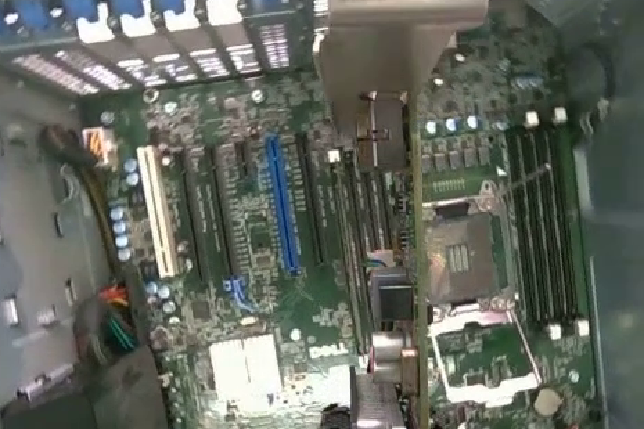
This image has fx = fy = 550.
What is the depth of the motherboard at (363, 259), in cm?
38.5
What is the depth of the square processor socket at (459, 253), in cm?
39.1
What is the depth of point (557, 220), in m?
0.386
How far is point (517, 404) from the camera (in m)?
0.397
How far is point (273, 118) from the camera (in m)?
0.369
